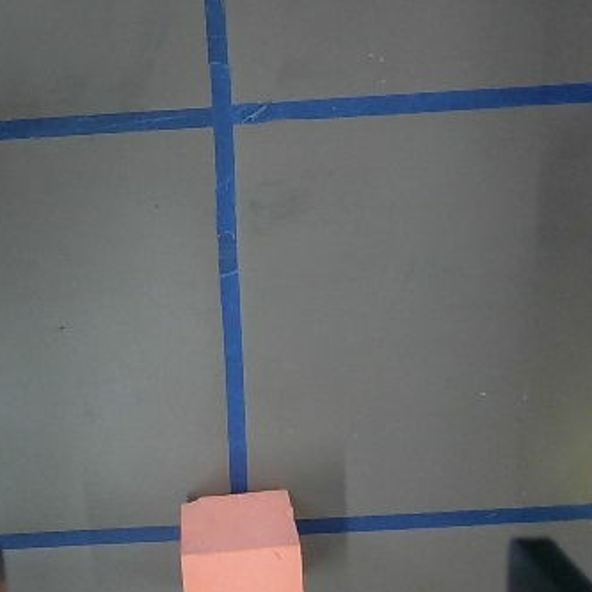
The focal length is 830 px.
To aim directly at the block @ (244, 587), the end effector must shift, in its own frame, down.
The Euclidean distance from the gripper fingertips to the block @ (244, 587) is 282 millimeters.
